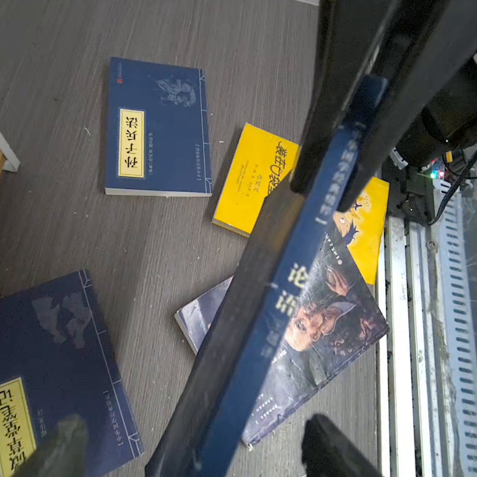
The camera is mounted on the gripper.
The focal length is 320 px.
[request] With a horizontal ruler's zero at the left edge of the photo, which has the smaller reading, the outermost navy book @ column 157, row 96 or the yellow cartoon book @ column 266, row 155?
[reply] The outermost navy book.
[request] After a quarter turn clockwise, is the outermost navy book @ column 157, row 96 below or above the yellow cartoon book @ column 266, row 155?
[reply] Above.
